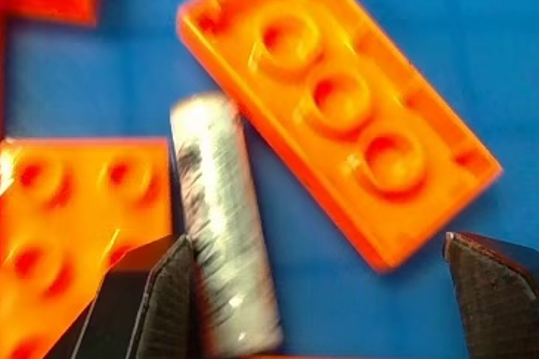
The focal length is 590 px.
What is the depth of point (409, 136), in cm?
11.0
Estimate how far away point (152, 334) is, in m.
0.073
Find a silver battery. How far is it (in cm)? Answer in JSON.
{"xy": [219, 204], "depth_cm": 10.4}
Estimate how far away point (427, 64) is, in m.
0.128
